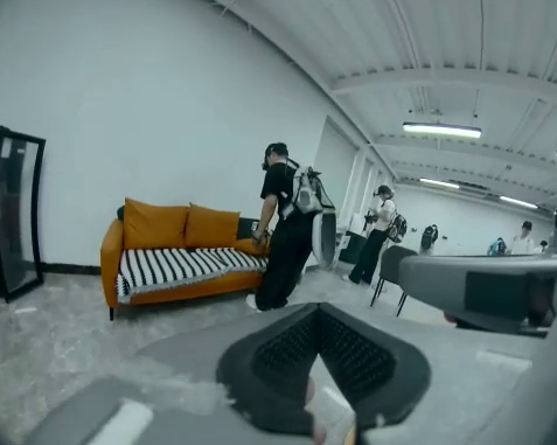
pixel (420, 305) or pixel (342, 194) in front: pixel (420, 305)
estimated 3D distance, pixel (420, 305) to pixel (338, 88): 3.31 meters
range to pixel (413, 277): 0.08 meters
estimated depth of pixel (439, 104): 1.50 meters
pixel (334, 273) depth: 2.64 meters
distance between pixel (439, 104) and pixel (260, 171): 2.64 meters
camera-to-pixel (338, 88) distance: 2.01 meters
